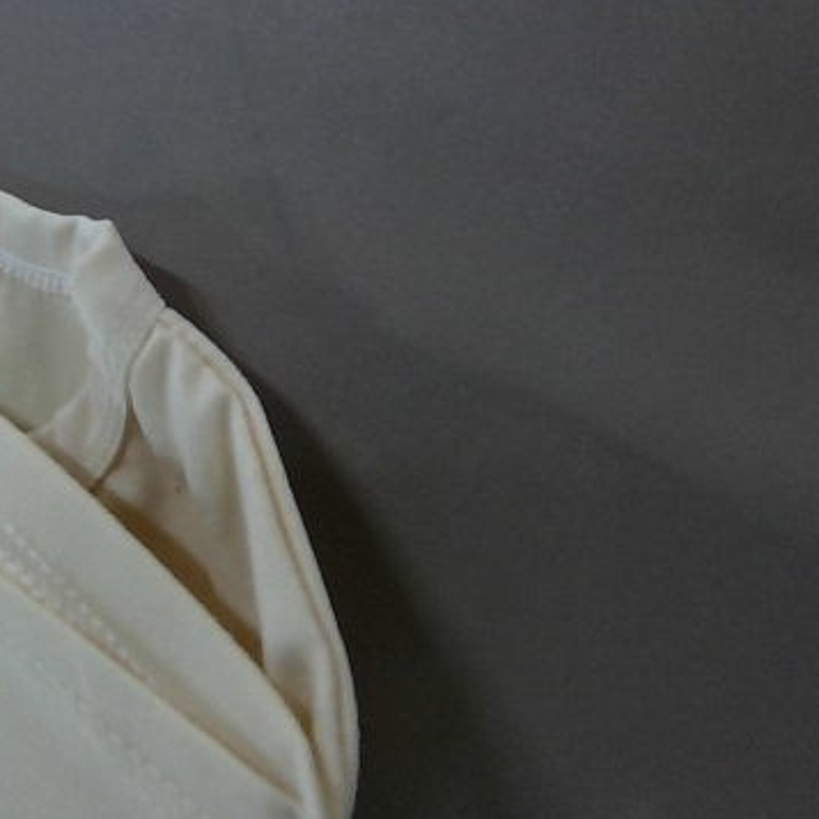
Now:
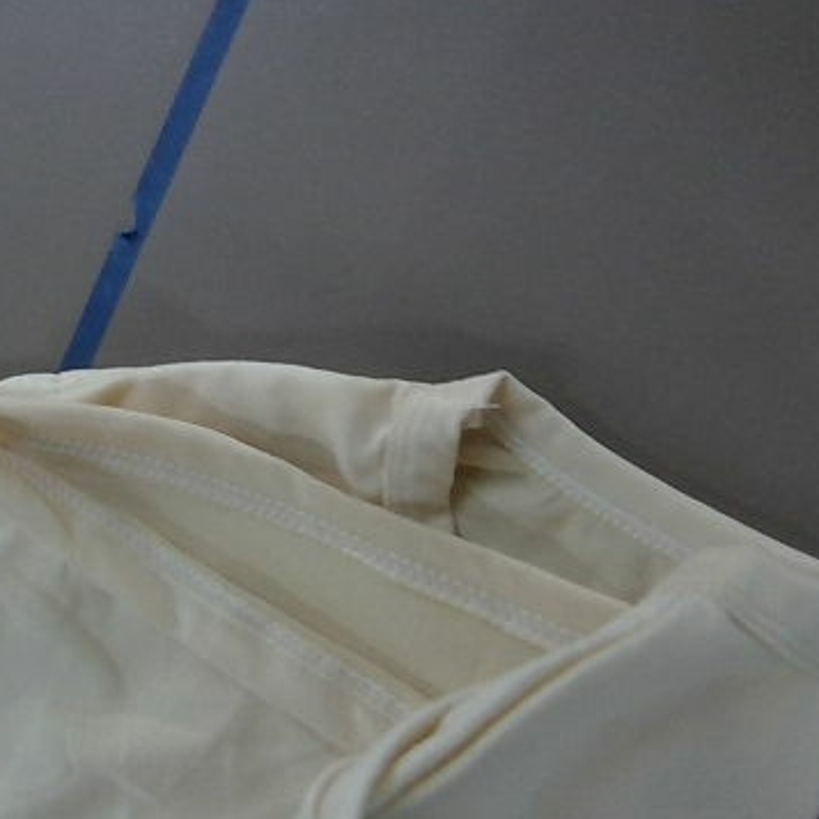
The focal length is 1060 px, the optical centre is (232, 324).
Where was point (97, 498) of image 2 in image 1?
out of view
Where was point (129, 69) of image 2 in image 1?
out of view
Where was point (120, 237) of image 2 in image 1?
out of view
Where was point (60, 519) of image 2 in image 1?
out of view
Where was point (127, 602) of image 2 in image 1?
out of view
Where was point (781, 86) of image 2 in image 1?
out of view
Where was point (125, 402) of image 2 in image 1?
out of view
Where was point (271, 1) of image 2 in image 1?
out of view
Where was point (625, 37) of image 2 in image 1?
out of view
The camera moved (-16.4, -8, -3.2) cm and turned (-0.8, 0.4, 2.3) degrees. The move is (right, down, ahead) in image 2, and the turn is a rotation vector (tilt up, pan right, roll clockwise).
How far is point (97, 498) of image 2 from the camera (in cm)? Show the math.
Same point in image 1: out of view, so can't triangulate
Depth by eye ≈ 28.9 cm
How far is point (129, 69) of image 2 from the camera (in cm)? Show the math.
Same point in image 1: out of view, so can't triangulate
Depth by eye ≈ 32.7 cm
